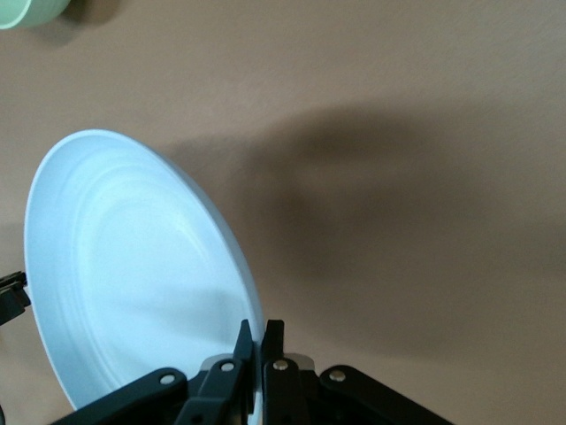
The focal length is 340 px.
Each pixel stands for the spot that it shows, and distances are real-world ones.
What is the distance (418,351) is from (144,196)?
0.23m

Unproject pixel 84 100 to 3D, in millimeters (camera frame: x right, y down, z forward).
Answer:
(-208, -117, 351)

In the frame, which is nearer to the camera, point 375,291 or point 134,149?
point 134,149

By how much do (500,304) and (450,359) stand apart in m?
0.06

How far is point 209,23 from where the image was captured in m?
0.26

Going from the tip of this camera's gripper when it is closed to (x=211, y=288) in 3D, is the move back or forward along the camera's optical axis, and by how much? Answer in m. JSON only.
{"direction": "forward", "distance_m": 0.020}

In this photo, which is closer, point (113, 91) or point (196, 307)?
point (196, 307)

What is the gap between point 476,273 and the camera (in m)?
0.23

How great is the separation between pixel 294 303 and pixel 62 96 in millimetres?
328

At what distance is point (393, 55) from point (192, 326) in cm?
20.5

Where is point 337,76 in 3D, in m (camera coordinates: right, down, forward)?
(0.036, -0.094, 0.233)

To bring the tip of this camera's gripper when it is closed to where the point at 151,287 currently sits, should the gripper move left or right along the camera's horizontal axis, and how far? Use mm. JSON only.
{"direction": "left", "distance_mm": 71}

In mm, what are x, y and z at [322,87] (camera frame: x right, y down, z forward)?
(26, -89, 240)

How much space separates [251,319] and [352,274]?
0.494ft

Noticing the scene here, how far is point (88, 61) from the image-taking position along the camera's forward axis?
333 millimetres

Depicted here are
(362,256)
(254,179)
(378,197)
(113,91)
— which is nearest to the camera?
(378,197)

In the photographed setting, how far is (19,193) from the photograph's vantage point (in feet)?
1.48

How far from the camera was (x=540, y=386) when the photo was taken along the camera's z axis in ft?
0.77

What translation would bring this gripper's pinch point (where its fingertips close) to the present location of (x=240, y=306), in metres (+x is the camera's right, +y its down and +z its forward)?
(-0.012, -0.013, 0.010)

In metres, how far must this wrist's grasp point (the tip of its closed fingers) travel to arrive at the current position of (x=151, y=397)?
0.07

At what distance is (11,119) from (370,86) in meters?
0.43

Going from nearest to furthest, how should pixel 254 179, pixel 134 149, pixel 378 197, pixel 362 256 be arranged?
pixel 134 149
pixel 378 197
pixel 362 256
pixel 254 179

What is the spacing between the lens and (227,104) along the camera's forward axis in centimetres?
27.8

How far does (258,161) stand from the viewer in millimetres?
280

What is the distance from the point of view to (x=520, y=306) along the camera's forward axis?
0.22 metres

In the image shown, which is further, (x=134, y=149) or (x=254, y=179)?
(x=254, y=179)

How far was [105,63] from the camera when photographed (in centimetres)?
32.4
